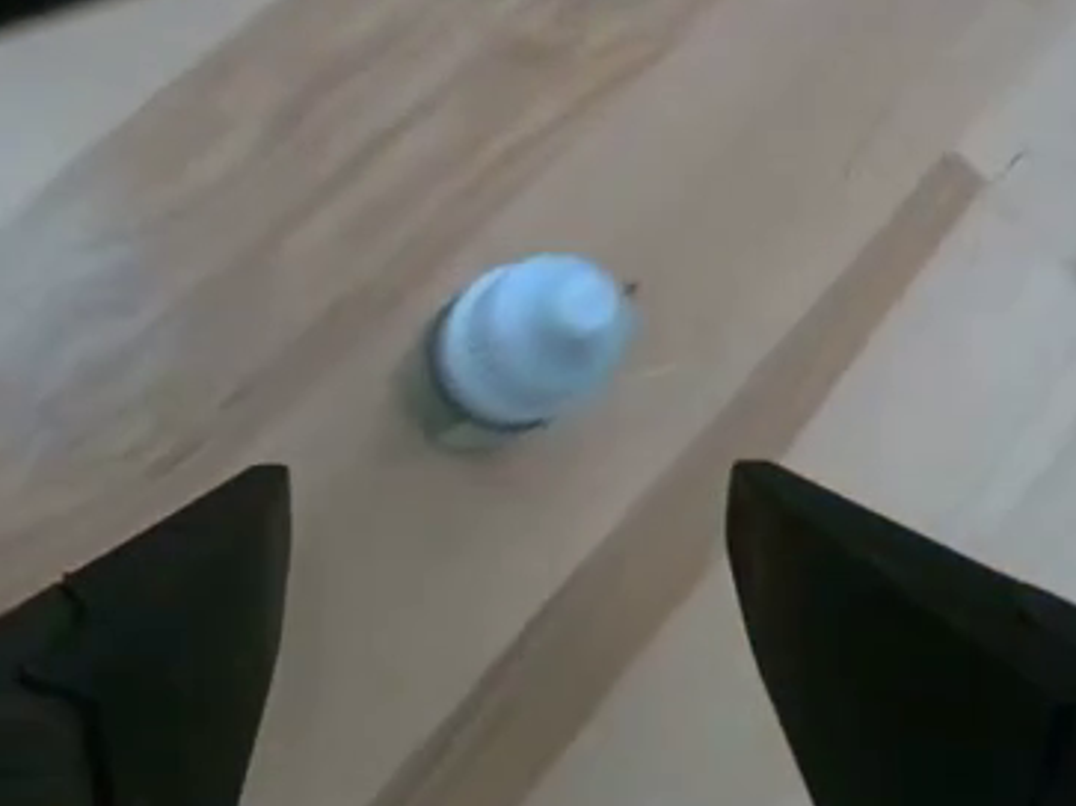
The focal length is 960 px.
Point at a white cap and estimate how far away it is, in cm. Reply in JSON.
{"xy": [538, 324], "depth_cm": 9.5}
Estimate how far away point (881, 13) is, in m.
0.16
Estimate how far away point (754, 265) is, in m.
0.15
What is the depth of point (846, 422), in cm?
14.6
